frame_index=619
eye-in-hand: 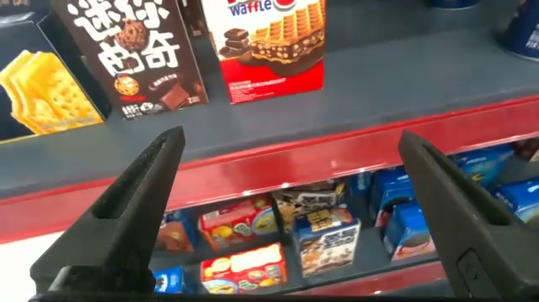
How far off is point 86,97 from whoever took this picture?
26.9 cm
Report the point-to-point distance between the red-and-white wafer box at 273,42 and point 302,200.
33.7 cm
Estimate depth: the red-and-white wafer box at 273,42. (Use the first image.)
24.4 cm
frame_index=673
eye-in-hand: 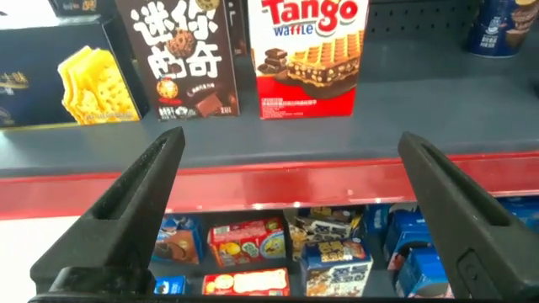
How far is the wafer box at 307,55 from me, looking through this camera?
25.1 cm
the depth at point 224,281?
49.4 cm
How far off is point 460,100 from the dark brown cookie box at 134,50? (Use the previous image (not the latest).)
29.4 cm
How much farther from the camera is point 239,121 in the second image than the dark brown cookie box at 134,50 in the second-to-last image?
5.7 cm
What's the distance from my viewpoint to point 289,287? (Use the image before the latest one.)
54.5 cm
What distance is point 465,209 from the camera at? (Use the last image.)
8.1 cm
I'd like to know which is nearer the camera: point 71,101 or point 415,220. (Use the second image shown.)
Point 71,101
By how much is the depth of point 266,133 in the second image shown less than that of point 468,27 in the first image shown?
7.4 cm
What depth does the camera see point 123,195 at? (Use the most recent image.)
8.8 cm
